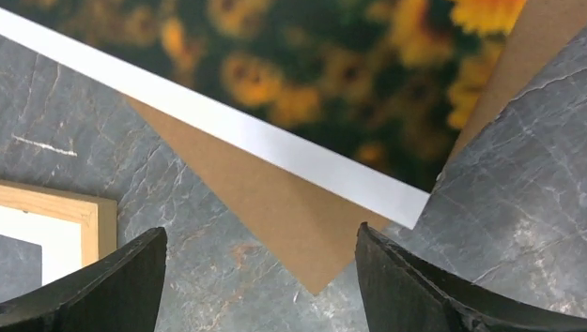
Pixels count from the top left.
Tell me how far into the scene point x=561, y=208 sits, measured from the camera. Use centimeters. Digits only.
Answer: 15.8
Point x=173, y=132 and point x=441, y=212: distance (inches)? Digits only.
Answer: 5.6
